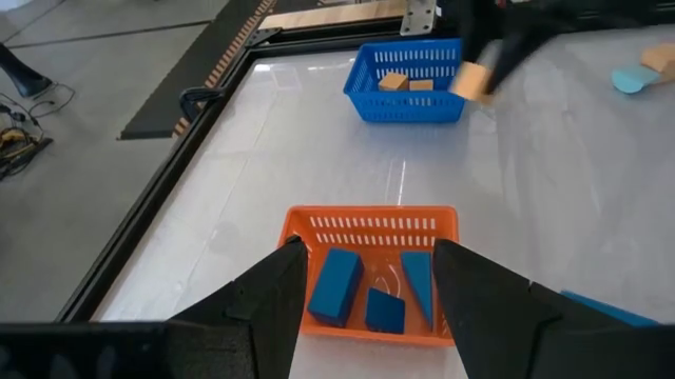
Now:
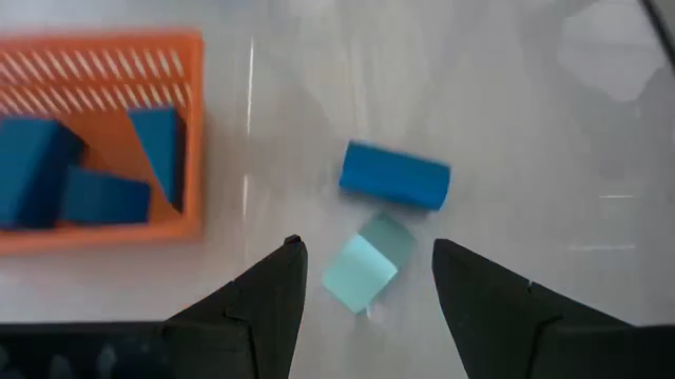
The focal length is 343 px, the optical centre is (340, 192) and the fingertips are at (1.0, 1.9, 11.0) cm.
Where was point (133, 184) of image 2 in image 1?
[397, 300]
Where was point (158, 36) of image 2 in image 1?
[427, 210]
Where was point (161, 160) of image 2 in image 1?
[424, 289]
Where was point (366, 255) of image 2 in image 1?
out of view
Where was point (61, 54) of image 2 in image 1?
[367, 216]
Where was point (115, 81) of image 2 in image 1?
[393, 232]
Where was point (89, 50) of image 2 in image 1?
[382, 215]
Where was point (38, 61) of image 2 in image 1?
[353, 219]
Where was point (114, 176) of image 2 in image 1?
[387, 293]
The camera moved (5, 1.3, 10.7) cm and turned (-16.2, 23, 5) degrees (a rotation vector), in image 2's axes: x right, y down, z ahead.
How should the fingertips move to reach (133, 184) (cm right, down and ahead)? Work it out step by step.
In image 1: (397, 300)
Lens distortion: small
Without the rotation = (397, 300) rotated by (16.2, -23, -5) degrees = (262, 200)
Parallax in x = 262 − 133 = 129 px
Pixels from centre = 262 − 340 = -78 px
Depth = (focal length × move right − pixels from centre × move ahead) ÷ parallax = (343 × 5 − (-78) × 10.7) ÷ 129 = (1715 − (-834.6)) ÷ 129 = 2549.6 ÷ 129 = 19.8 cm
Right of the camera ≈ -12.1 cm
Down from the camera ≈ -0.5 cm
From the fingertips = (right, down, depth) − fingertips = (-12.1, -0.5, 19.8) − (1.0, 1.9, 11.0) = (-13.1, -2.4, 8.8) cm
Is that point where the fingertips would close? no
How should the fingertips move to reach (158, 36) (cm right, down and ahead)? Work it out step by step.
In image 1: (427, 210)
Lens distortion: small
Without the rotation = (427, 210) rotated by (16.2, -23, -5) degrees = (284, 109)
Parallax in x = 284 − 158 = 126 px
Pixels from centre = 284 − 340 = -56 px
Depth = (focal length × move right − pixels from centre × move ahead) ÷ parallax = (343 × 5 − (-56) × 10.7) ÷ 126 = (1715 − (-599.2)) ÷ 126 = 2314.2 ÷ 126 = 18.4 cm
Right of the camera ≈ -9.9 cm
Down from the camera ≈ -8.5 cm
From the fingertips = (right, down, depth) − fingertips = (-9.9, -8.5, 18.4) − (1.0, 1.9, 11.0) = (-10.9, -10.4, 7.4) cm
Is that point where the fingertips would close? no
